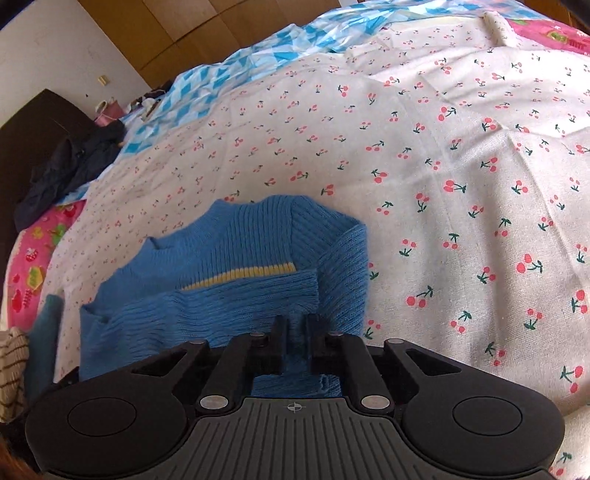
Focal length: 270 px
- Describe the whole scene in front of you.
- Your black gripper is at the bottom of the view, facing a folded blue knit garment on a bed with a white cherry-print sheet. A blue-and-white patterned cloth and bright pink patterned fabric show around the edges of the sheet. Dark clothing lies at the left, and there is a wood-toned panel and a pale wall in the background.
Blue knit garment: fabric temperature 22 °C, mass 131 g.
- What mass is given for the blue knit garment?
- 131 g
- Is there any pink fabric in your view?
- Yes, there is.
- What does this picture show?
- A folded blue knit garment lies on a bed covered with a cherry-print sheet, with your black gripper in front of it.
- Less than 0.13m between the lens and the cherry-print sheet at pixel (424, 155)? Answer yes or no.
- no
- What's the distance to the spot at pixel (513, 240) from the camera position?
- The camera depth at the spot at pixel (513, 240) is 0.125m.
